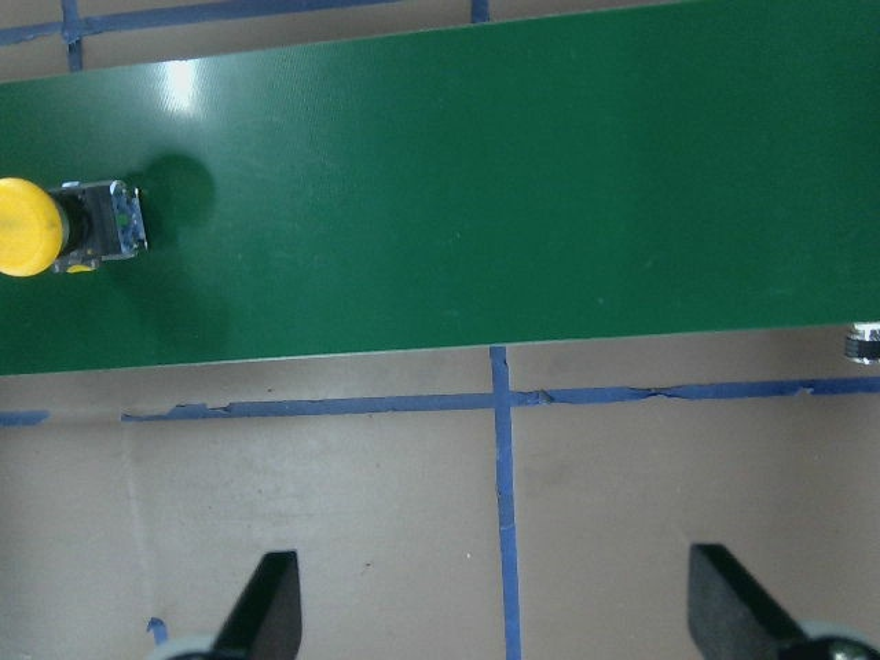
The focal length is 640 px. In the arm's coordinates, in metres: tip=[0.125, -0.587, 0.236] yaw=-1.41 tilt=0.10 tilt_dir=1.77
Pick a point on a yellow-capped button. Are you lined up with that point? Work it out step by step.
Yellow-capped button: pixel (32, 226)
Going straight down, the gripper lands at: (500, 379)
Error right in the image ≈ -0.192 m
Error up in the image ≈ 0.092 m
Image right, in the arm's axes = (cos(yaw), sin(yaw)) = (cos(-1.41), sin(-1.41)) = (0.160, -0.987)
Image up, in the arm's axes = (-sin(yaw), cos(yaw)) = (0.987, 0.160)
Move = error right × image right + error up × image up = -0.192 × (0.160, -0.987) + 0.092 × (0.987, 0.160) = (0.060, 0.204) m
Target = tip + move = (0.125, -0.587) + (0.060, 0.204) = (0.185, -0.383) m
Length of the move = √(0.060² + 0.204²) = 0.213 m
Lined up (within 0.02 m)? 0.213 ≥ 0.02, so no
